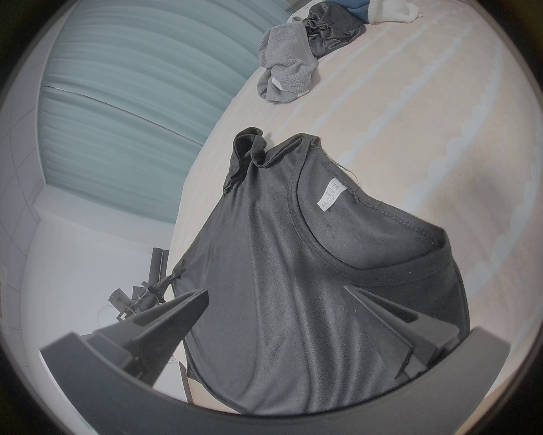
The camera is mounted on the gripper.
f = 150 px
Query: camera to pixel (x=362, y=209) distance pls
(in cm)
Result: 11.0
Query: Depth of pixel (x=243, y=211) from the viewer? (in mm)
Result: 248
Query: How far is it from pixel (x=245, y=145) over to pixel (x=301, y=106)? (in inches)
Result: 4.8
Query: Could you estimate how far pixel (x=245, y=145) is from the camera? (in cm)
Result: 24.5
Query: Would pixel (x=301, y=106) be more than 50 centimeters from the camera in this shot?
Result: No.
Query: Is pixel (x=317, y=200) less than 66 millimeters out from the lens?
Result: No.
